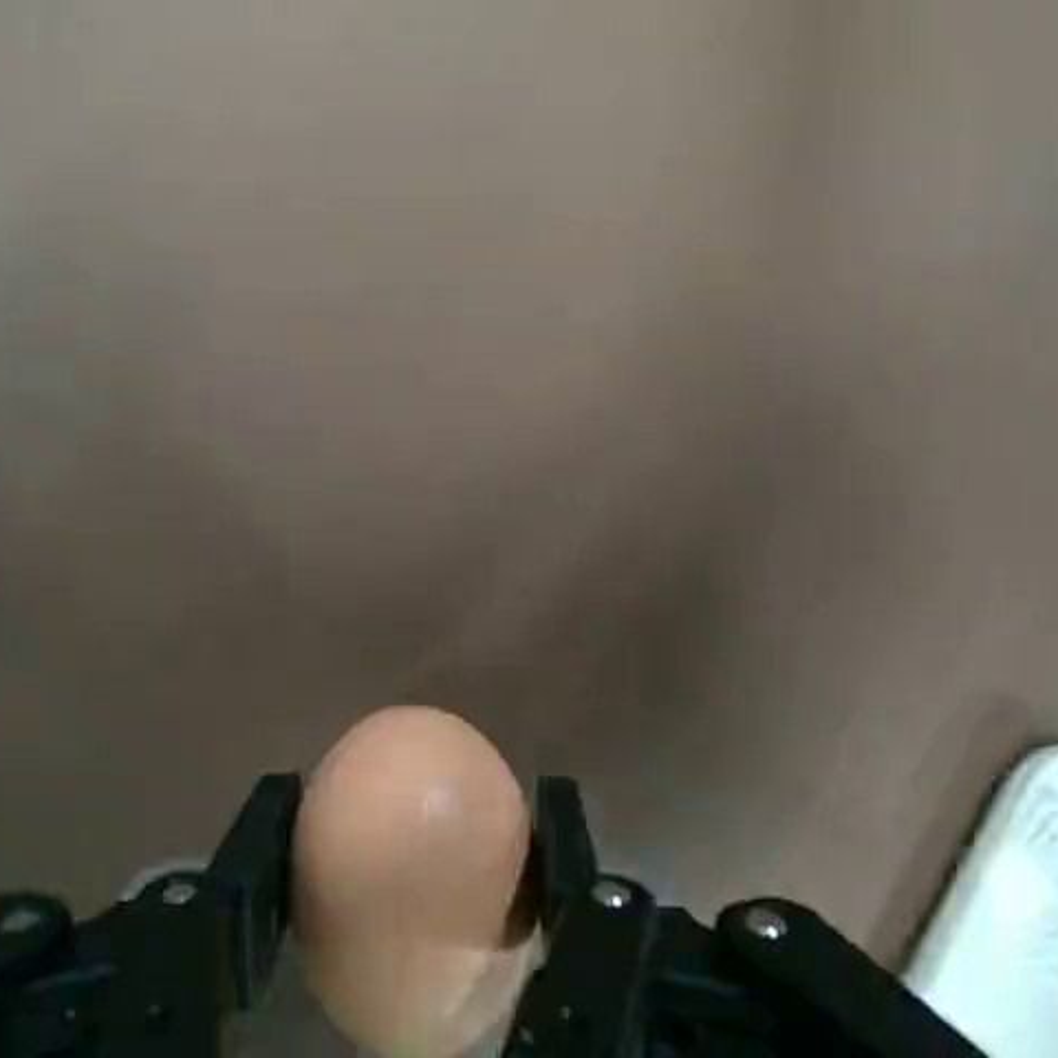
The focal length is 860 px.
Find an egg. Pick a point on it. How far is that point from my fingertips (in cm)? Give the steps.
Where the fingertips would meet: at (421, 818), depth ≈ 15.6 cm
Egg: at (411, 838), depth ≈ 13.5 cm
Ahead = object depth − fingertip depth = 13.5 − 15.6 = -2.1 cm
Right of the fingertips ≈ 0.0 cm
Down from the fingertips ≈ -0.4 cm
Distance = √(ahead² + right² + down²) = √((-2.1)² + 0.0² + (-0.4)²) = 2.1 cm
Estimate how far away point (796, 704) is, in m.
0.256
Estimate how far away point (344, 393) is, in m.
0.193
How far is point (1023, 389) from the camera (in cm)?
29.6
